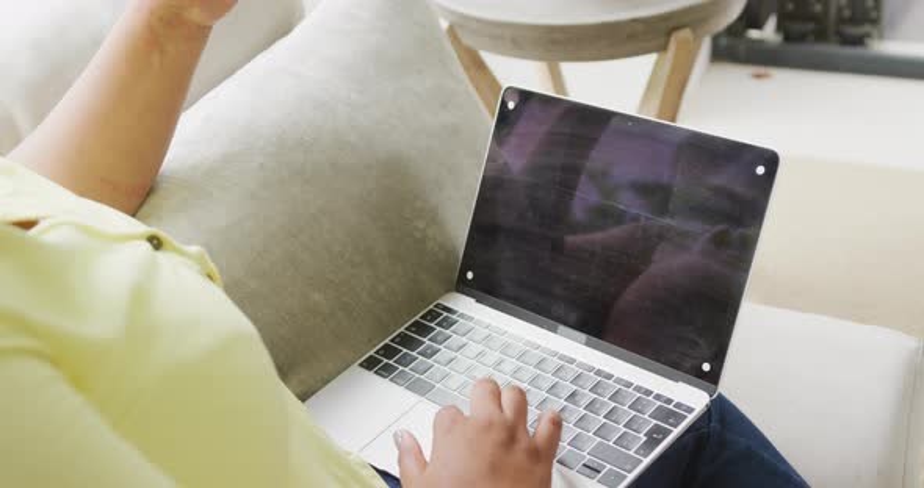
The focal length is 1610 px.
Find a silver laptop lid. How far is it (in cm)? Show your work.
Position in the image: (619, 232)
Edge pixels: (484, 172), (741, 288)
Apparent size = sqrt((741 - 484)**2 + (288 - 172)**2) = 282 px
Physical size ~ 26.0 cm
Depth = focal length * physical size / apparent size = 1610 * 26.0 / 282 = 148.4 cm
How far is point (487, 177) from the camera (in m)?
1.557
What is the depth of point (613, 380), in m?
1.469
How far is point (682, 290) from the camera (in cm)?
145.2
